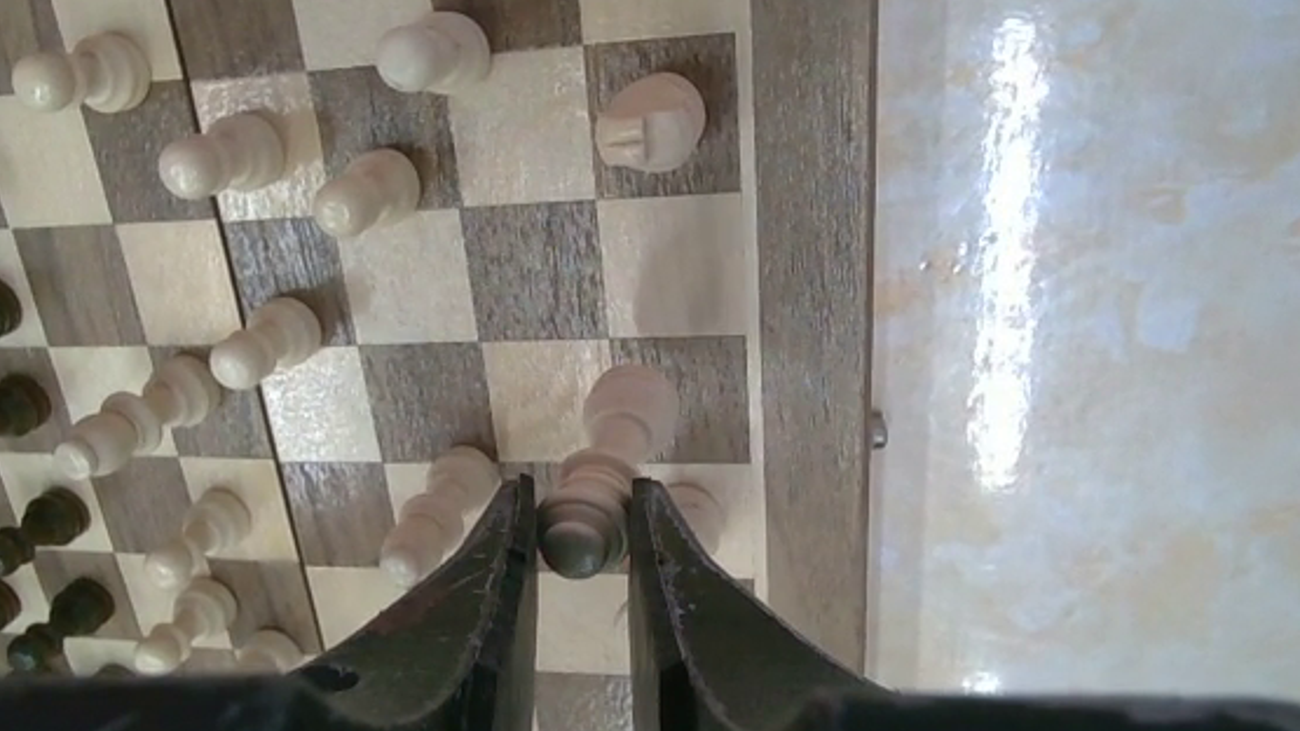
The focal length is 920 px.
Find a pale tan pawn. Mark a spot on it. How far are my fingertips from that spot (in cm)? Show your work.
Where the fingertips would meet: pixel (590, 500), depth ≈ 14.9 cm
Pale tan pawn: pixel (101, 76), depth ≈ 18.7 cm
Ahead = object depth - fingertip depth = 18.7 - 14.9 = 3.8 cm
Right of the fingertips ≈ -10.2 cm
Down from the fingertips ≈ -8.2 cm
Total distance = √(ahead² + right² + down²) = √(3.8² + (-10.2)² + (-8.2)²) = 13.6 cm
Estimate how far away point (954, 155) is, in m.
0.20
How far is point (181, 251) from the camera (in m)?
0.21
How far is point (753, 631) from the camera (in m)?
0.09
